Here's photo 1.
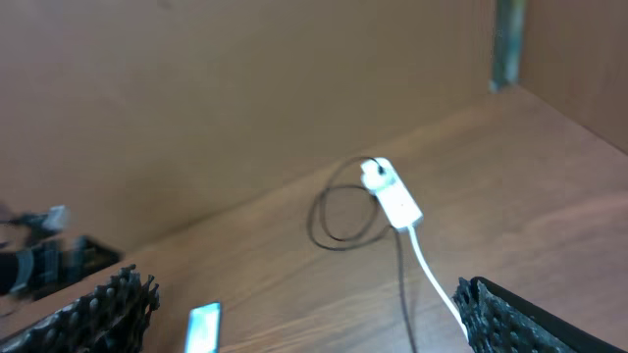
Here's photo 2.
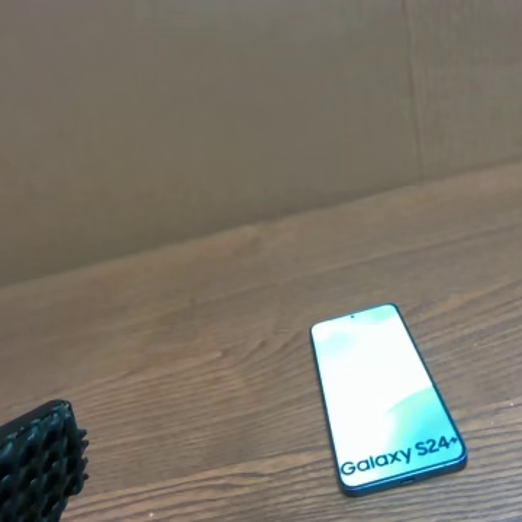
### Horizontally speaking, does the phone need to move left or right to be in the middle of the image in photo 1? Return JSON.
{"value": "right"}

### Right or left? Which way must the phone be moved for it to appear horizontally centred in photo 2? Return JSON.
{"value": "left"}

